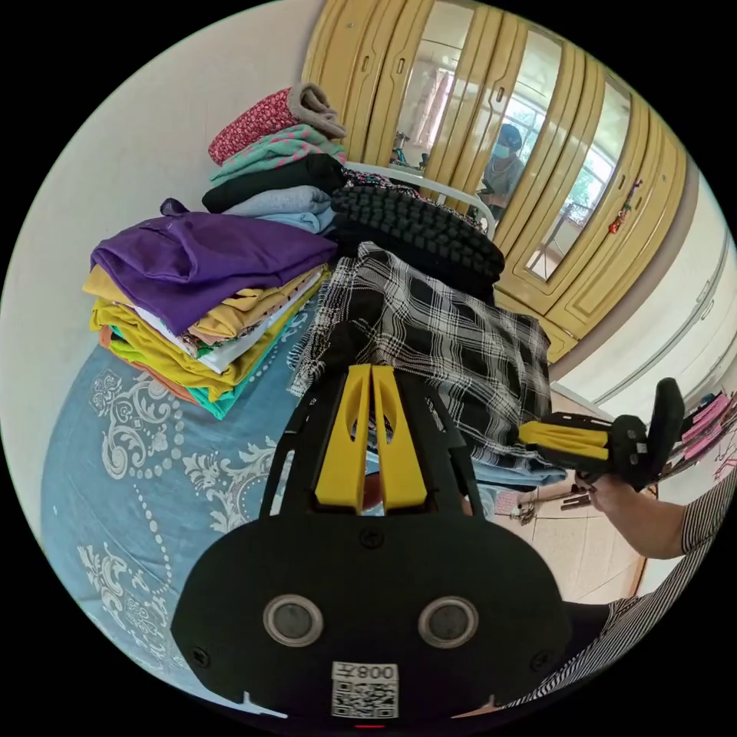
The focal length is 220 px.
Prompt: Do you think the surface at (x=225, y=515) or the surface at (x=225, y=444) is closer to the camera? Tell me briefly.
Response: Looks like the surface at (x=225, y=515).

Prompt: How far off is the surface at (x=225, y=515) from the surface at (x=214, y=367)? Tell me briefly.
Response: Approximately 23.3cm.

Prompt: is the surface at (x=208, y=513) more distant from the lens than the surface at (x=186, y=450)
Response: no

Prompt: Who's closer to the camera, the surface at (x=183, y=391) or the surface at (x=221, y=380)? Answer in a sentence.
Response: The closer one is the surface at (x=221, y=380).

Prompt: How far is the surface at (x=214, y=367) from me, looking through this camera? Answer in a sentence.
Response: The surface at (x=214, y=367) sits about 20.4cm away.

